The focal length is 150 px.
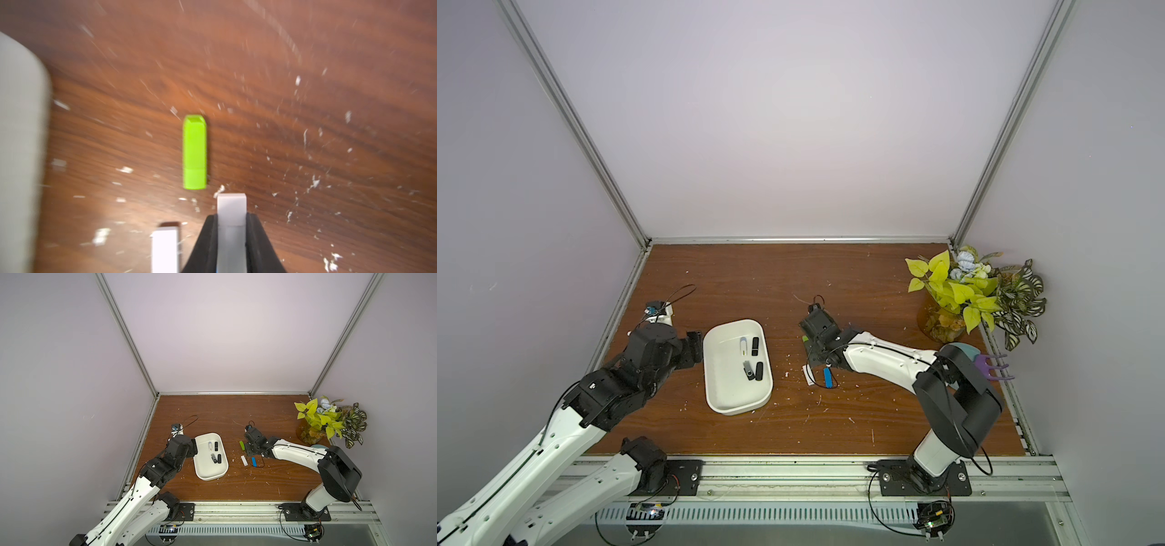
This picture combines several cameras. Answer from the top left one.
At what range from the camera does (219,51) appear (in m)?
0.155

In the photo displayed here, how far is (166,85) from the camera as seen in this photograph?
14.9 cm

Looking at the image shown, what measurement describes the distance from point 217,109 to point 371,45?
0.178 meters

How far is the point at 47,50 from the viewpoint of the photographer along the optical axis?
146 millimetres

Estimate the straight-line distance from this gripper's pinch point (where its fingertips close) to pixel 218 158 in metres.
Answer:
0.060

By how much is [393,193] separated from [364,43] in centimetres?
14.8

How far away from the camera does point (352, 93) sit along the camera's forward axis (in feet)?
0.517

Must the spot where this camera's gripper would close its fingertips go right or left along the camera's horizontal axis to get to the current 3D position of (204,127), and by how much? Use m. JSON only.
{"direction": "left", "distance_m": 0.023}

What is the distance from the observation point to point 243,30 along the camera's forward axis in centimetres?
15.9

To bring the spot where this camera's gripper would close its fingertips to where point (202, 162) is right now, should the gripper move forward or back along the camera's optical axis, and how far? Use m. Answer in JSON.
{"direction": "forward", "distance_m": 0.040}

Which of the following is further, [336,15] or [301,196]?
[336,15]

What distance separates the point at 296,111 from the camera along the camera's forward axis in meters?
0.153

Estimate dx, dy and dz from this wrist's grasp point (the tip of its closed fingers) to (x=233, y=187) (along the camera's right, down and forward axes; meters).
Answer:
(0.004, -0.008, 0.048)

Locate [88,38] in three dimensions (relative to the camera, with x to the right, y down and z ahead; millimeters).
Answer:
(-133, -90, 150)

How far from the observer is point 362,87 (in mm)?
159

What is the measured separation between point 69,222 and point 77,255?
2.8 centimetres

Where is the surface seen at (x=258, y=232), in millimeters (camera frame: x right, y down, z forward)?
(17, 44, 75)

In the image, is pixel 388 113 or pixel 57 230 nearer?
pixel 57 230

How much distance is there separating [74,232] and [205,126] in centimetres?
14.3

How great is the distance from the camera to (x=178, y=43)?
15.4cm

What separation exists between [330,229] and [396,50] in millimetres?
190

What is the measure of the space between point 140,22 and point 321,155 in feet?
0.717

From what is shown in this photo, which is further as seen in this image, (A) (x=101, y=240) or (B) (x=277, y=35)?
(B) (x=277, y=35)

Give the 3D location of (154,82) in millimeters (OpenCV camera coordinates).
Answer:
(-69, -50, 149)

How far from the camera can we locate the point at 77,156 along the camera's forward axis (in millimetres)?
139
